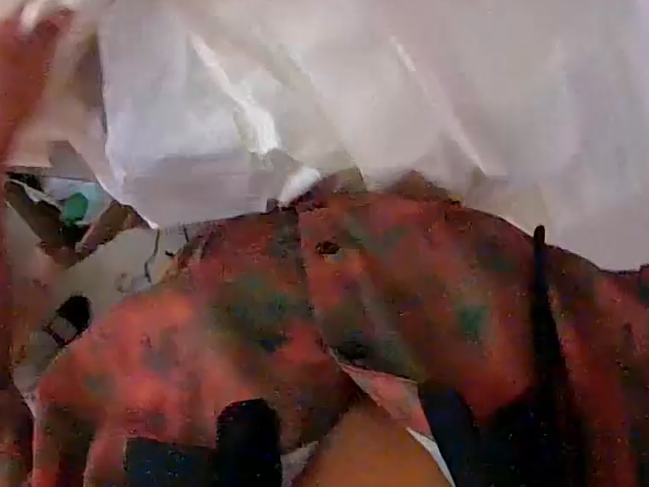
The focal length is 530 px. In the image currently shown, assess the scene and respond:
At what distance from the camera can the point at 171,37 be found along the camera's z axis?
0.369 metres

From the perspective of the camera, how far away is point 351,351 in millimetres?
249

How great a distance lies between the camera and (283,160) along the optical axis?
0.402m

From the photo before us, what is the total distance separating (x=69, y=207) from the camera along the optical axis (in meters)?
1.090

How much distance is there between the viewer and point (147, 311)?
30.8 cm

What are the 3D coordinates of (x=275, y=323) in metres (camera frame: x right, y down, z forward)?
(-0.025, 0.042, 0.274)

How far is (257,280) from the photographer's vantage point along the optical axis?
0.303 m

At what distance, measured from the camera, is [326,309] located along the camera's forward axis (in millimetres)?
274

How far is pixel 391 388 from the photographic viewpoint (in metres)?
0.222

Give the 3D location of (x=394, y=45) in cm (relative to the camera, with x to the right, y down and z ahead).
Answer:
(5.6, -14.3, 37.0)

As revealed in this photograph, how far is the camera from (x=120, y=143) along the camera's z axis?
1.337 ft
